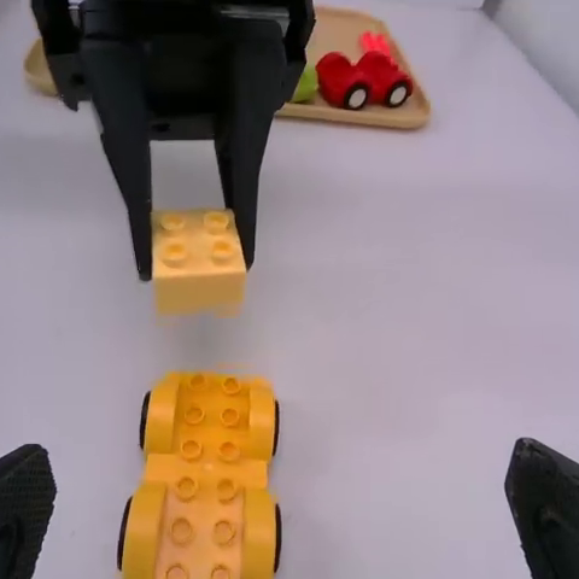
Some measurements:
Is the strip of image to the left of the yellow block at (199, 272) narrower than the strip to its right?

yes

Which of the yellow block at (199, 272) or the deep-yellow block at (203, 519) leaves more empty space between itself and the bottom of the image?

the yellow block

